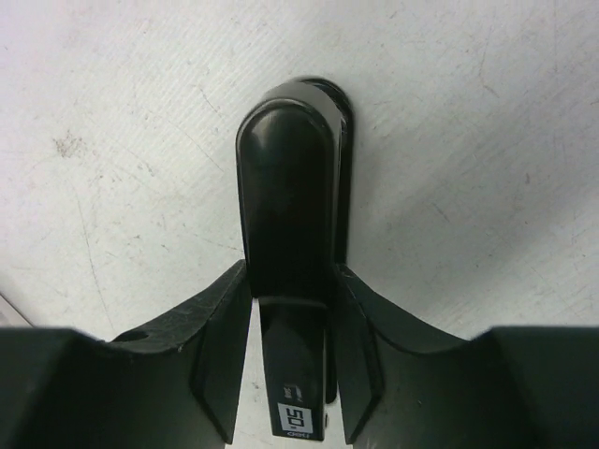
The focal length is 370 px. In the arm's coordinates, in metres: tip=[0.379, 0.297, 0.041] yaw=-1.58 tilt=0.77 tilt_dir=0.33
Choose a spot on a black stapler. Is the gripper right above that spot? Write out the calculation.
Black stapler: at (285, 215)
Going straight down, the gripper lands at: (290, 269)
Error right in the image ≈ 0.008 m
Error up in the image ≈ 0.026 m
Image right, in the arm's axes = (cos(yaw), sin(yaw)) = (cos(-1.58), sin(-1.58)) = (-0.009, -1.000)
Image up, in the arm's axes = (-sin(yaw), cos(yaw)) = (1.000, -0.009)
Move = error right × image right + error up × image up = 0.008 × (-0.009, -1.000) + 0.026 × (1.000, -0.009) = (0.026, -0.008) m
Target = tip + move = (0.379, 0.297) + (0.026, -0.008) = (0.405, 0.289) m
Length of the move = √(0.026² + (-0.008)²) = 0.027 m
Lined up (within 0.02 m)? 0.027 ≥ 0.02, so no
